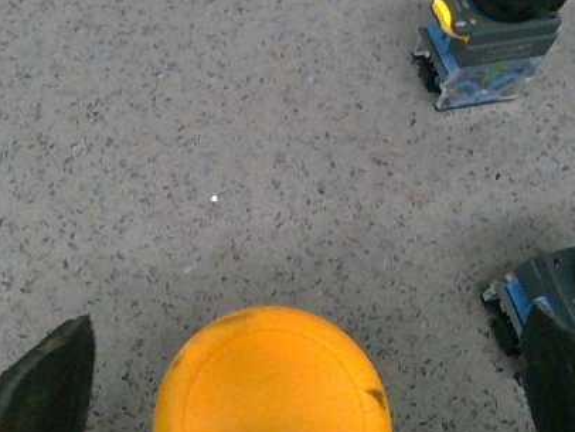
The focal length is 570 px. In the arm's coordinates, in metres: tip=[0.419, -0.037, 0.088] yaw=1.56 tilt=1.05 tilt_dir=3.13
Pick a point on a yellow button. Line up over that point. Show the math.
Yellow button: pixel (272, 428)
Where the gripper would land: (303, 313)
Gap right in the picture ≈ -0.006 m
Gap up in the picture ≈ -0.020 m
Picture right, in the arm's axes = (cos(yaw), sin(yaw)) = (cos(1.56), sin(1.56)) = (0.011, 1.000)
Picture up, in the arm's axes = (-sin(yaw), cos(yaw)) = (-1.000, 0.011)
Move = gap right × picture right + gap up × picture up = -0.006 × (0.011, 1.000) + (-0.020) × (-1.000, 0.011) = (0.020, -0.006) m
Goal = tip + move = (0.419, -0.037) + (0.020, -0.006) = (0.439, -0.043) m
Distance to move = √(0.020² + (-0.006)²) = 0.021 m
Lined up before the move (within 0.02 m)? 0.021 ≥ 0.02, so no
